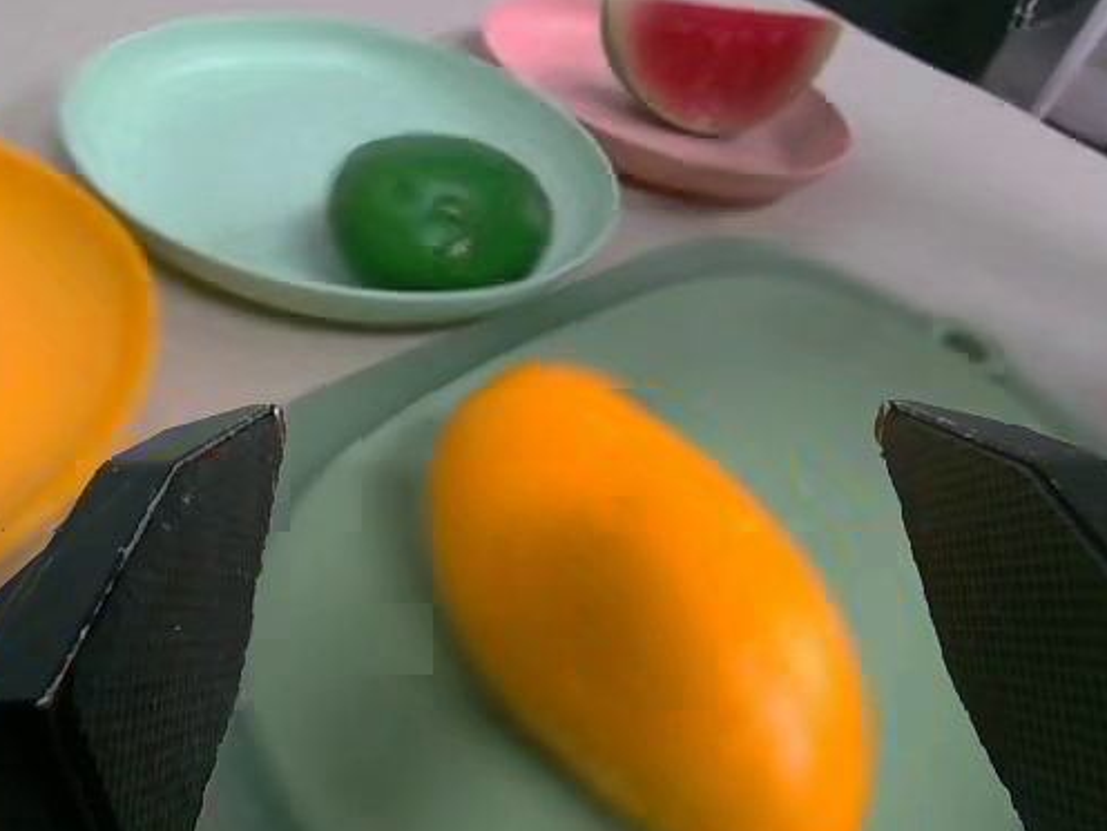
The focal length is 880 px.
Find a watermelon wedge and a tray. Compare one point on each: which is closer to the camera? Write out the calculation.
Watermelon wedge: at (710, 68), depth ~ 38.0 cm
Tray: at (387, 782), depth ~ 15.6 cm
Depths: 15.6 < 38.0
Answer: tray
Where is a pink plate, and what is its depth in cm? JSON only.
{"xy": [715, 175], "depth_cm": 37.4}
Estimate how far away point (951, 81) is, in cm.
64.0
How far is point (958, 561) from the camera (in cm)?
8.6
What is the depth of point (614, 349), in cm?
27.4
